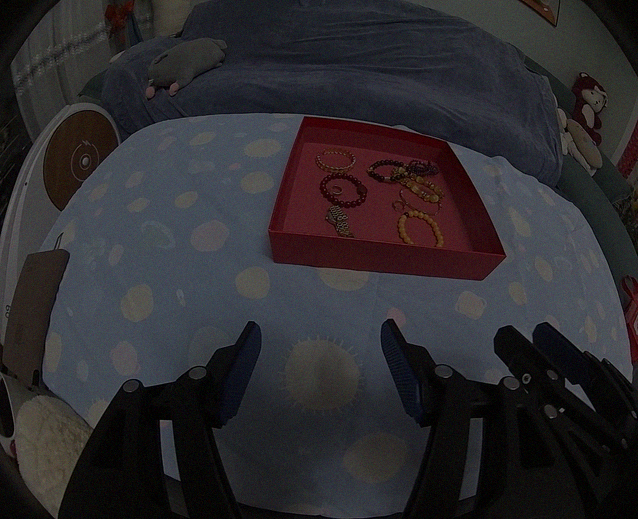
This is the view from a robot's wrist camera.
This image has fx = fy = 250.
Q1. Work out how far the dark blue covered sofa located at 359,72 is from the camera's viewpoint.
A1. 0.826 m

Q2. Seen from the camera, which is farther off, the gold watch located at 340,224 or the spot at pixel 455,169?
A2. The spot at pixel 455,169

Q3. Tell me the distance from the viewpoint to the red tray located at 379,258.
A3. 0.219 m

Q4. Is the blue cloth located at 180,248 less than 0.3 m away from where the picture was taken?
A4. Yes

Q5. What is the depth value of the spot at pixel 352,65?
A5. 0.861 m

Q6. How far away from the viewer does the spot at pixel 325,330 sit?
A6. 0.206 m

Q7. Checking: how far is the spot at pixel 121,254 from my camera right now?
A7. 0.231 m

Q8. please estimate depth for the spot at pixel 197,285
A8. 0.219 m

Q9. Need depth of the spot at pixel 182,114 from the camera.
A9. 0.744 m

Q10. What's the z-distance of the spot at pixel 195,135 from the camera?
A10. 0.390 m

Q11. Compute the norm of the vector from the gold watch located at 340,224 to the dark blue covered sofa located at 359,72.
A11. 0.961 m

